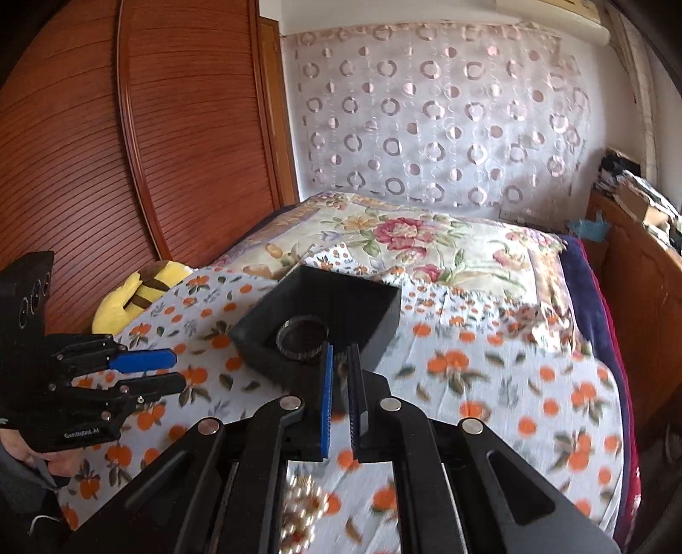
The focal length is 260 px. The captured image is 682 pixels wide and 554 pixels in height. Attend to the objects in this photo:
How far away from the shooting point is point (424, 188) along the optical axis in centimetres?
185.6

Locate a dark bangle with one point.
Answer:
(304, 339)

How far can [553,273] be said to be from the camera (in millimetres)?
761

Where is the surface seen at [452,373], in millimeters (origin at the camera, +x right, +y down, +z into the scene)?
(111, 84, 232)

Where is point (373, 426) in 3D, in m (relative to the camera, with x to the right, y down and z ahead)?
(0.011, 0.044, 0.074)

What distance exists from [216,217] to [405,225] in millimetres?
824

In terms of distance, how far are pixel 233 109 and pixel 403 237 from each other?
0.948 m

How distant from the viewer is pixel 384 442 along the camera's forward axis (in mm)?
68

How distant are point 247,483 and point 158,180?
100.2 centimetres

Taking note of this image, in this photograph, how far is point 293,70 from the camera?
1634 mm

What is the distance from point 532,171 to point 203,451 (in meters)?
2.104

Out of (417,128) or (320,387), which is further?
(417,128)

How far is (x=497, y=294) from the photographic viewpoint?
2.307 ft

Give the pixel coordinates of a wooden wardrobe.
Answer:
[128, 149]

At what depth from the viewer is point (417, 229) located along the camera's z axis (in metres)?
1.087

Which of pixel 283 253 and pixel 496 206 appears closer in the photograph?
pixel 283 253

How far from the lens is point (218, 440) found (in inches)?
2.37

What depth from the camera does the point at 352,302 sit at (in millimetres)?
292

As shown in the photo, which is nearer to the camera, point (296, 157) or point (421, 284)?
point (421, 284)
